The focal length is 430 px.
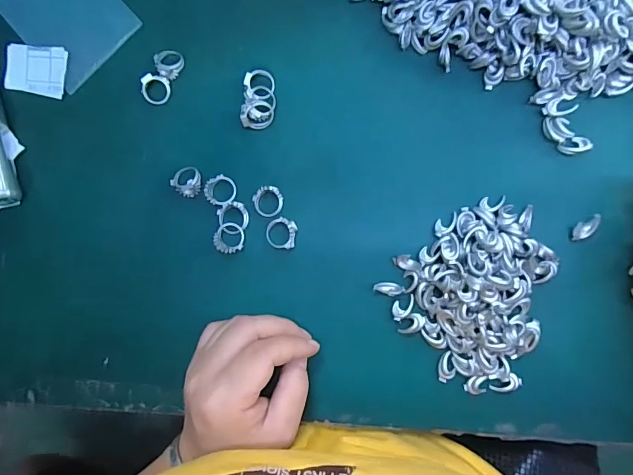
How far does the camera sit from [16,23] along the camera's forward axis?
338 millimetres

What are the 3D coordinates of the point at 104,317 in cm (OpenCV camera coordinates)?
(-16.3, 6.2, 32.7)

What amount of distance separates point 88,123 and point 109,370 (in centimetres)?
19.1

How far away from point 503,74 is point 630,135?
94 mm

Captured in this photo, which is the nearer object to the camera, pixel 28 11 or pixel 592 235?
pixel 592 235

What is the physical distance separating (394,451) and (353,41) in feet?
0.94

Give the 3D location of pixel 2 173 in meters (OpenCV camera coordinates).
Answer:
(-0.238, -0.048, 0.322)

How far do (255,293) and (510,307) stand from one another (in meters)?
0.17

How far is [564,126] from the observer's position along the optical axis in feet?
0.93

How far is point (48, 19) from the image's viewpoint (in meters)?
0.34

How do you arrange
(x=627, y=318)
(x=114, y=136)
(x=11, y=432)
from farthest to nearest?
(x=11, y=432) → (x=114, y=136) → (x=627, y=318)

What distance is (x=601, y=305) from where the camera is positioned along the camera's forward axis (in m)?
0.28

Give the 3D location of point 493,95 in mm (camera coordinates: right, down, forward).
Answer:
(124, -99, 297)

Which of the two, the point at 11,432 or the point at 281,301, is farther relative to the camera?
the point at 11,432

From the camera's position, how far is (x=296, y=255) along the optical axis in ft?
1.01

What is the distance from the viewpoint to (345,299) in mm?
301

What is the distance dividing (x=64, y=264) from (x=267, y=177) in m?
0.18

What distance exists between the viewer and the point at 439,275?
0.933 ft

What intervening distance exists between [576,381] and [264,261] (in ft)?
0.74

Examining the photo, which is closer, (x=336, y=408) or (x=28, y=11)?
(x=336, y=408)

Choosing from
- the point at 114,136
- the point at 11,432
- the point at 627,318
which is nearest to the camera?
the point at 627,318

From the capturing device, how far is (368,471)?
21.8cm

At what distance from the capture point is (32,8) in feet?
1.11
